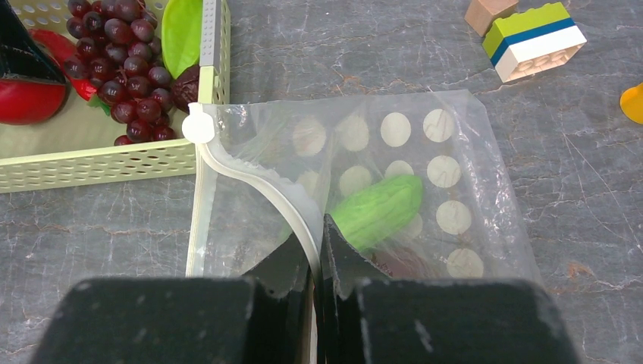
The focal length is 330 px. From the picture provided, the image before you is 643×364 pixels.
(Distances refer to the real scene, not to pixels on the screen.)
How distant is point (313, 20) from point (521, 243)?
0.301m

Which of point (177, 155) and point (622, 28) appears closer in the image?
point (177, 155)

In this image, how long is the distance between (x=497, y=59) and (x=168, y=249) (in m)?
0.356

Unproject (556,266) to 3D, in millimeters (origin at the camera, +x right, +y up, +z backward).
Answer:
(192, -67, -263)

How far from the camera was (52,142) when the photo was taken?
0.337 meters

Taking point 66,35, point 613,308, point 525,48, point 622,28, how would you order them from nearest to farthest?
point 613,308, point 525,48, point 622,28, point 66,35

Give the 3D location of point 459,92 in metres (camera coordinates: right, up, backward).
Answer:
(0.135, 0.087, -0.315)

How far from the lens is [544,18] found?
29.6cm

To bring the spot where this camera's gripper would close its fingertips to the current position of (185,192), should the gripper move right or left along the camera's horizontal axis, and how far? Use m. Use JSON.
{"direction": "left", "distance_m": 0.126}

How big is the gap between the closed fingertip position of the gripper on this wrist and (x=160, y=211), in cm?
21.6

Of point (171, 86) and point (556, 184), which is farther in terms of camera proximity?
point (171, 86)

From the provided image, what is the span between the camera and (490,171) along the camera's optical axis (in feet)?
0.942

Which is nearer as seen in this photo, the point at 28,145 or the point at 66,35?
the point at 28,145

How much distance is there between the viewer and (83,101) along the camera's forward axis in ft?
1.145

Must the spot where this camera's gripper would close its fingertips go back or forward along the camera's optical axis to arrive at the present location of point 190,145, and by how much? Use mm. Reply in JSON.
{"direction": "forward", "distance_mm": 86}

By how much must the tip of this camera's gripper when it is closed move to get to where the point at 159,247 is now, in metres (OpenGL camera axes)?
(-0.144, -0.042, -0.146)

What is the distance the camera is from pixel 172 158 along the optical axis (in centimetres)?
26.6

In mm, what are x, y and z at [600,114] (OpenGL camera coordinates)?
(258, 63, -298)

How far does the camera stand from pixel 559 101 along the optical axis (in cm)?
30.5

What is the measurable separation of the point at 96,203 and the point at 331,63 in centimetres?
27.1

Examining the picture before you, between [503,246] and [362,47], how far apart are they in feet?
0.763

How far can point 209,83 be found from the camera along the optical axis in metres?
0.245

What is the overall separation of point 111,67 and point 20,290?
219mm

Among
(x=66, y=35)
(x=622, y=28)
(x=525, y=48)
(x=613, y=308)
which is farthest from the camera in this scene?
(x=66, y=35)

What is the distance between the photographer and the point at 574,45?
286mm

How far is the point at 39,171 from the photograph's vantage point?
0.270 meters

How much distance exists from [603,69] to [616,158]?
0.091 m
